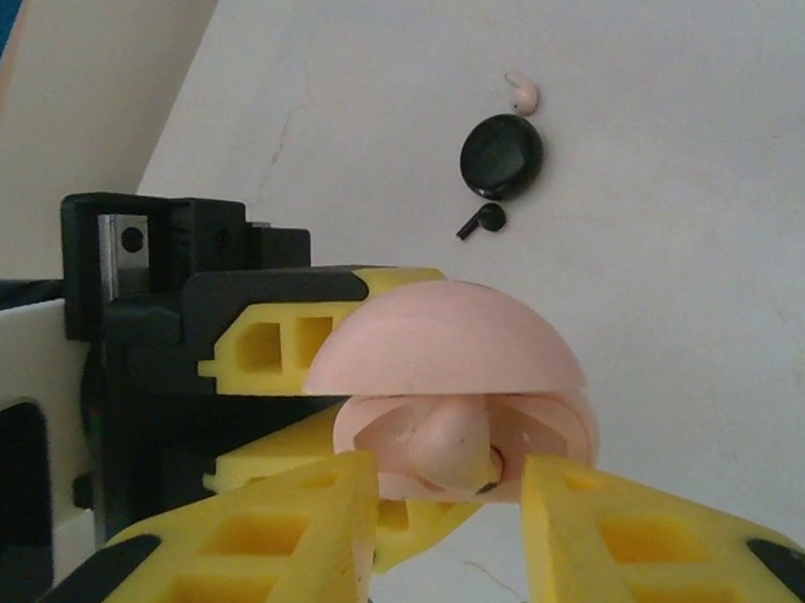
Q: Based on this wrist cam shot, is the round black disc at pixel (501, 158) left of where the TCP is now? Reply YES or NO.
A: NO
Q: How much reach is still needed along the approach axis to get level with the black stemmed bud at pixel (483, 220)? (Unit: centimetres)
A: 23.2cm
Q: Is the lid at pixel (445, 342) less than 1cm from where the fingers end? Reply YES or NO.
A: NO
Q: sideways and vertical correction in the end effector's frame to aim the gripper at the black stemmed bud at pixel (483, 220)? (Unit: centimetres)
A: right: 2.0cm / down: 4.2cm
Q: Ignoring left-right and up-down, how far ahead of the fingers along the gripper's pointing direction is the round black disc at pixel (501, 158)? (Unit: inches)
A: 9.3in
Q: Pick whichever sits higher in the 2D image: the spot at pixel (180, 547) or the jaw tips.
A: the jaw tips
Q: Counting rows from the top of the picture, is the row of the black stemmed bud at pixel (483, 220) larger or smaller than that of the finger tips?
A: smaller
